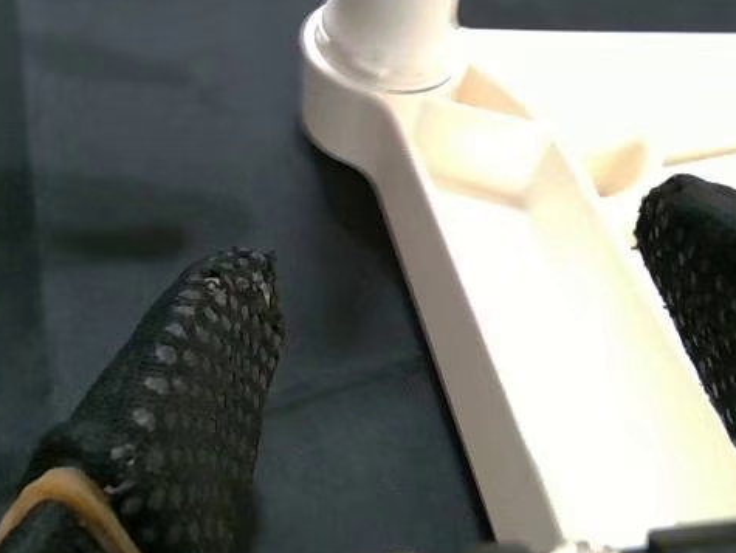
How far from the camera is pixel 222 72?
0.854 ft

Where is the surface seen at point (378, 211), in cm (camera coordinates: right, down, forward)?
(0.4, -2.5, 24.4)

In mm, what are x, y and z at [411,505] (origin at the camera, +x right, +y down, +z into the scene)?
(13, 65, 182)

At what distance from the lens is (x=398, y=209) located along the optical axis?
0.208 m

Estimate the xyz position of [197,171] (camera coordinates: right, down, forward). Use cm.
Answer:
(-6.1, -3.8, 22.8)

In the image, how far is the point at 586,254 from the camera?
20.9 centimetres

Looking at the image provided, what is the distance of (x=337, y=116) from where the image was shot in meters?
0.218

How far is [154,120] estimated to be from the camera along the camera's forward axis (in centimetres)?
23.5

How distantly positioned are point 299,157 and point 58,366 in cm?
11.5

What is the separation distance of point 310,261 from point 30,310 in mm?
86

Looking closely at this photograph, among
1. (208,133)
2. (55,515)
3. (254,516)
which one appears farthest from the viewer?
(208,133)

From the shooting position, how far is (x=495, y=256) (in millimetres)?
220

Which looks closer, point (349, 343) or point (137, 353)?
point (137, 353)

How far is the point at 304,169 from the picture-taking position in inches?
9.62

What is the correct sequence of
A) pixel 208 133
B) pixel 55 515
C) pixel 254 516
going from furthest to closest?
pixel 208 133 > pixel 254 516 > pixel 55 515

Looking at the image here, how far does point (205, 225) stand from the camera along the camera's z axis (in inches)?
8.49

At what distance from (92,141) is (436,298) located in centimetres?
13.2

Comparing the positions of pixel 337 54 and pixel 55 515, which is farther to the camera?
pixel 337 54

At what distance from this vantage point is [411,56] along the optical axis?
0.202 meters

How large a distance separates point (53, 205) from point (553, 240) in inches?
6.61

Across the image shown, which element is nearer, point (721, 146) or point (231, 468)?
point (231, 468)

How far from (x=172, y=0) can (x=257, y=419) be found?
247 mm
